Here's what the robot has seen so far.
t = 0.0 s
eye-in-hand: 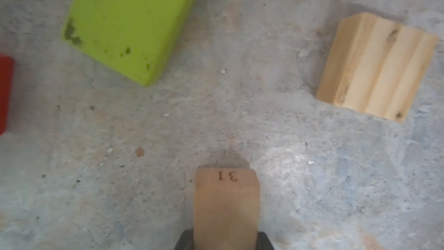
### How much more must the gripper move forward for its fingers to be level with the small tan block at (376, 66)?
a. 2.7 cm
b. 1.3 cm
b. 1.3 cm

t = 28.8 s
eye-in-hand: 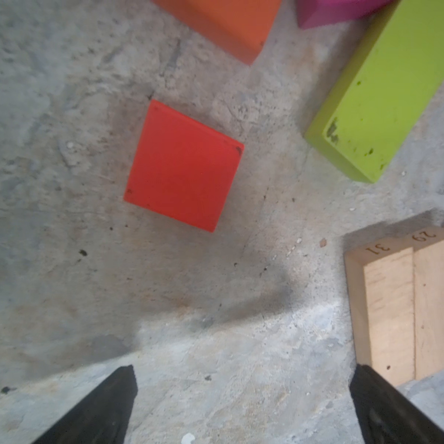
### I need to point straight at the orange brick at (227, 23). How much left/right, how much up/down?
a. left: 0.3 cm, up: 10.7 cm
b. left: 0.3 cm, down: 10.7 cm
a. left: 0.3 cm, up: 10.7 cm

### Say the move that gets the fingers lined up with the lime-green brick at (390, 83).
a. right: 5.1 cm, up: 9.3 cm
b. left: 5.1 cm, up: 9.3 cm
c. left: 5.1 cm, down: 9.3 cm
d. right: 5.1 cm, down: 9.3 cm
a. right: 5.1 cm, up: 9.3 cm

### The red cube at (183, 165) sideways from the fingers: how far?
left: 1.8 cm

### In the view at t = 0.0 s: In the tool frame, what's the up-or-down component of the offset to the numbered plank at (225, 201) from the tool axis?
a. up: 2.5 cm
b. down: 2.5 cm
a. up: 2.5 cm

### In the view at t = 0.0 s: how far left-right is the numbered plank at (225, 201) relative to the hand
right: 0.3 cm

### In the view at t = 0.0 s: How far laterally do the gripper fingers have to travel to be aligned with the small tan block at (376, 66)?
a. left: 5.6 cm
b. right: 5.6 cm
b. right: 5.6 cm

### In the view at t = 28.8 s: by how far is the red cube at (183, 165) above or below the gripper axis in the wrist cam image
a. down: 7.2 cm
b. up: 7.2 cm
b. up: 7.2 cm

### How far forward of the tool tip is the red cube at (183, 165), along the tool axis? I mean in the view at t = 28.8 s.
1.7 cm

